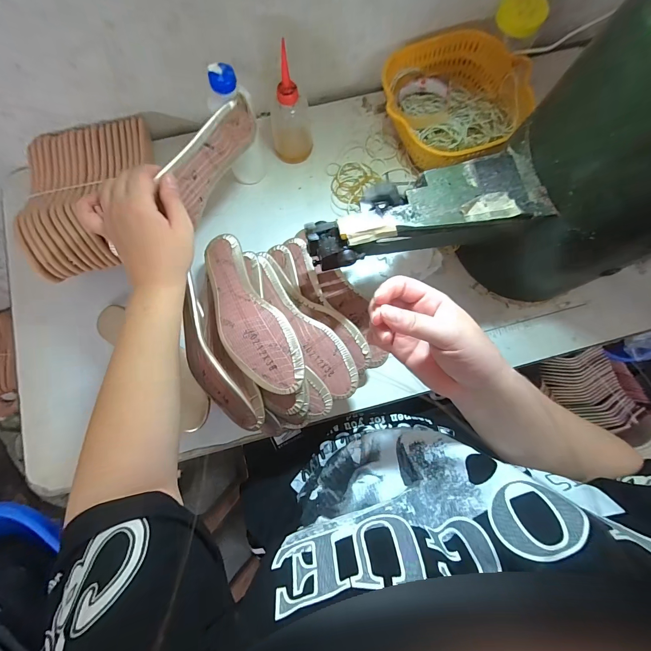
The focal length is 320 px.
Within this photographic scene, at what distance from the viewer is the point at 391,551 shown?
0.731 ft

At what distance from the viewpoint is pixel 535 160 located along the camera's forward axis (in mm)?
339

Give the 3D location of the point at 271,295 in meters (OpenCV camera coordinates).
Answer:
(-0.074, -0.041, 0.441)

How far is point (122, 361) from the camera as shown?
0.322 m

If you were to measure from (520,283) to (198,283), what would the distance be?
0.487m

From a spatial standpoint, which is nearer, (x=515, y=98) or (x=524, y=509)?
(x=524, y=509)

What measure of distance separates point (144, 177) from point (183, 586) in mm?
361

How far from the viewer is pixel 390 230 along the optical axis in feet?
1.085

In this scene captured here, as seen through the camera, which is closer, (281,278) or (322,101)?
(281,278)

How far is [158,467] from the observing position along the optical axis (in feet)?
1.045

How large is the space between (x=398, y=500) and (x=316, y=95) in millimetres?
617

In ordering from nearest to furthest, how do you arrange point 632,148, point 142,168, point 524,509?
point 524,509 < point 632,148 < point 142,168

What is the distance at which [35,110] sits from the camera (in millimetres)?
449

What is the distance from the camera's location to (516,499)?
0.767 feet

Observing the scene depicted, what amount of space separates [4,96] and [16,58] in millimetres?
57

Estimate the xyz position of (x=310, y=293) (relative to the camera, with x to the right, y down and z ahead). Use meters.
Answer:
(-0.022, -0.047, 0.477)

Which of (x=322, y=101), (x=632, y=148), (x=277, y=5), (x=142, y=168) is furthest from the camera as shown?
(x=322, y=101)

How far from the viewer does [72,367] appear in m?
0.503

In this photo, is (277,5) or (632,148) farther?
(277,5)

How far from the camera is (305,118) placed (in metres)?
0.481

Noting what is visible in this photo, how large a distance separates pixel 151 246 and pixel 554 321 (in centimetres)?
56.1

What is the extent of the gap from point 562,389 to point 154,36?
1184 millimetres

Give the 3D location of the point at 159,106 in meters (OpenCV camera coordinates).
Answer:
(-0.250, -0.329, 0.484)
